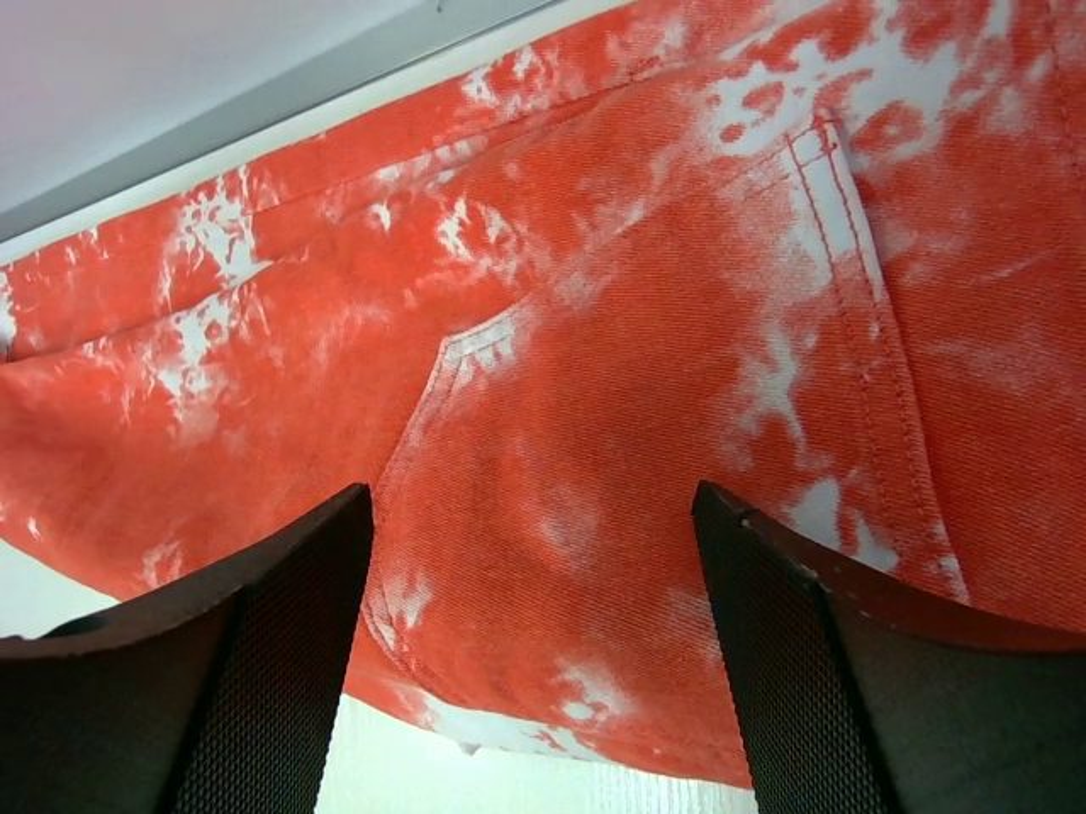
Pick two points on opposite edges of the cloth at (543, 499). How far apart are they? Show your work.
Actual size ≈ 21.9 cm
Opposite edges: (543, 39), (543, 752)
Size in pixels = 752 − 39 = 713 px
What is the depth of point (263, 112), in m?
0.326
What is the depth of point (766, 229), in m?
0.147
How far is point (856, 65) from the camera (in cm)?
13.8
